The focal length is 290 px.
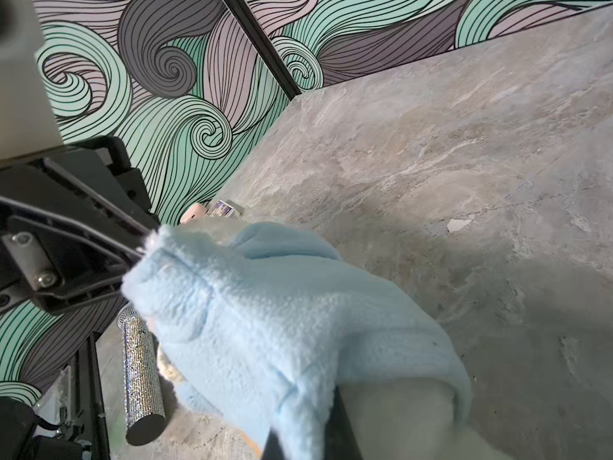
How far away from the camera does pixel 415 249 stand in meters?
0.281

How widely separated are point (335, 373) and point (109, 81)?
0.712 m

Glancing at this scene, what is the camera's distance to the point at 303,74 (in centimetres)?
74.7

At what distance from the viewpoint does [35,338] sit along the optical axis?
0.569m

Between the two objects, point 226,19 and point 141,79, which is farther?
point 226,19

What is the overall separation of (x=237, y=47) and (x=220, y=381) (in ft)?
2.626

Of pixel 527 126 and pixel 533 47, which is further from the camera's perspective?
pixel 533 47

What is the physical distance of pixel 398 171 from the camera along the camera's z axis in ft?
1.181

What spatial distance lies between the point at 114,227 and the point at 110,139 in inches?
3.47

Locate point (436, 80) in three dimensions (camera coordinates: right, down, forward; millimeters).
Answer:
(199, -214, 429)

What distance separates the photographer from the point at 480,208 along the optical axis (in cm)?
26.6

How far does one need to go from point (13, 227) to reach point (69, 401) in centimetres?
54.3

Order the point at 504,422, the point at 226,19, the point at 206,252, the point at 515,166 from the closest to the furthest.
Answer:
the point at 206,252
the point at 504,422
the point at 515,166
the point at 226,19

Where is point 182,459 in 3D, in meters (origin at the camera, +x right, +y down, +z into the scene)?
(-0.125, 0.217, 0.299)

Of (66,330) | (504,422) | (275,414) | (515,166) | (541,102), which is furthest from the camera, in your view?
(66,330)

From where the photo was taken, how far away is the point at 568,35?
1.069 feet

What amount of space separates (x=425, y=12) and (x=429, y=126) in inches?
9.44

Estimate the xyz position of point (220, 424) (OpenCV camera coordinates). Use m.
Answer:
(-0.087, 0.184, 0.298)

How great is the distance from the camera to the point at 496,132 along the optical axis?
0.305 meters

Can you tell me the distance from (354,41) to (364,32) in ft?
0.104

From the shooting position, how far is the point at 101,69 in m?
0.560

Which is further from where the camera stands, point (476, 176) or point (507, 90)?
point (507, 90)

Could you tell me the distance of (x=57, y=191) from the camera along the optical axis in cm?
11.8
